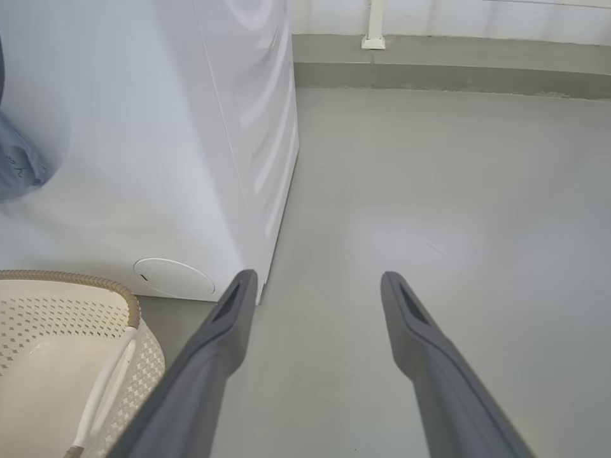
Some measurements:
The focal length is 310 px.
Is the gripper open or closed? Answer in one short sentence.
The gripper is open.

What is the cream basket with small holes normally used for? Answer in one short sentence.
It is normally used for holding and carrying things such as laundry.

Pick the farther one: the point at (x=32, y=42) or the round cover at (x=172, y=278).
round cover at (x=172, y=278)

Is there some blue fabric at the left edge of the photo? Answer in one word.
Yes

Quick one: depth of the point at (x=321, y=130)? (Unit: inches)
29.8

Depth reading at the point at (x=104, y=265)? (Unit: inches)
15.9

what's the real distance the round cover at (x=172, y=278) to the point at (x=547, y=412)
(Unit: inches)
18.7

